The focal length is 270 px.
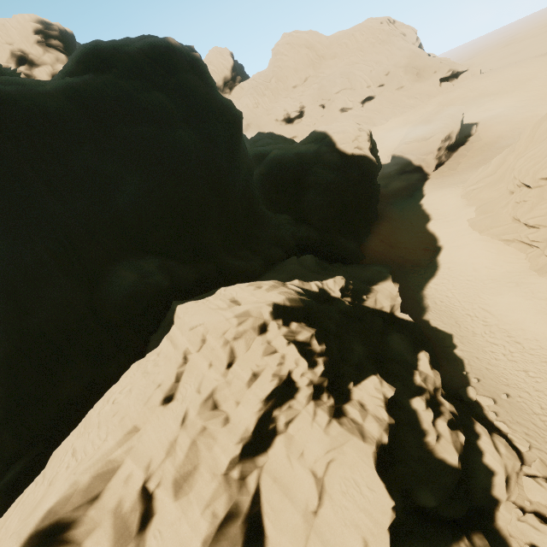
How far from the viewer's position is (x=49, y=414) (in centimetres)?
1295

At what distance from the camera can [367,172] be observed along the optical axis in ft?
96.7

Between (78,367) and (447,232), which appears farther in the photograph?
(447,232)

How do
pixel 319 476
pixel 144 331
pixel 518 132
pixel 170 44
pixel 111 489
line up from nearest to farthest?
pixel 111 489 < pixel 319 476 < pixel 144 331 < pixel 170 44 < pixel 518 132

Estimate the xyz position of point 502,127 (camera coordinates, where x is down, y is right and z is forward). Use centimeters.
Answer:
(-1970, 3090, 3697)

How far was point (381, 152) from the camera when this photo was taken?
162ft

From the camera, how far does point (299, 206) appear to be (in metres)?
31.5

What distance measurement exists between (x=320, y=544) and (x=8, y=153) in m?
25.5

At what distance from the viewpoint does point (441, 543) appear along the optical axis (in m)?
8.73

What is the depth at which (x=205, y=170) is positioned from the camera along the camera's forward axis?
2066 centimetres

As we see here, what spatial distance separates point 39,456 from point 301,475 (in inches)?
498

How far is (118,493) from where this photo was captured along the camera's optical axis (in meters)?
7.58

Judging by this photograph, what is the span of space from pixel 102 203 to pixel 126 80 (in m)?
9.71

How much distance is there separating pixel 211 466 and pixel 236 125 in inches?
917

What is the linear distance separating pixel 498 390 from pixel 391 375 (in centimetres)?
690

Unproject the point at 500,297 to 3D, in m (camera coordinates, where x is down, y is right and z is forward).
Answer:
(1.71, 16.50, 19.89)

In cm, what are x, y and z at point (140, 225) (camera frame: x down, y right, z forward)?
(-346, -951, 1958)

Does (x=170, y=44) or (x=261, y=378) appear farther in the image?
(x=170, y=44)

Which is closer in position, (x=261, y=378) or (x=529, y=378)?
(x=261, y=378)

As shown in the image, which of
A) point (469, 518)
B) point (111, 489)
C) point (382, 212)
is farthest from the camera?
point (382, 212)

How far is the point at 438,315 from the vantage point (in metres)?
20.8

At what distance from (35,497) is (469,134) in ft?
176

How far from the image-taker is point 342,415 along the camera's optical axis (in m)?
10.4
